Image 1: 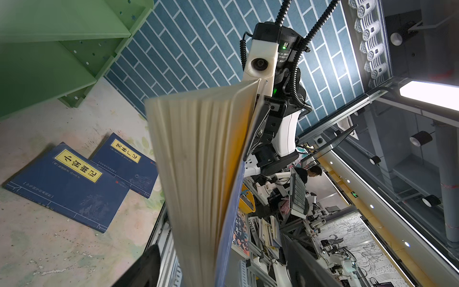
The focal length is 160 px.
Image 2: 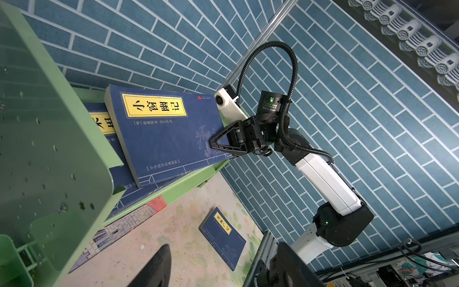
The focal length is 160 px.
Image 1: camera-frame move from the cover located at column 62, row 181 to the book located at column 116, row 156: 0.030 m to the right, 0.050 m up and 0.136 m forward
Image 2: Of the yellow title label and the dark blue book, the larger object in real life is the dark blue book.
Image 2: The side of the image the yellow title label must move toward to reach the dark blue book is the right.
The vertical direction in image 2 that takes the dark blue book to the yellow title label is up.
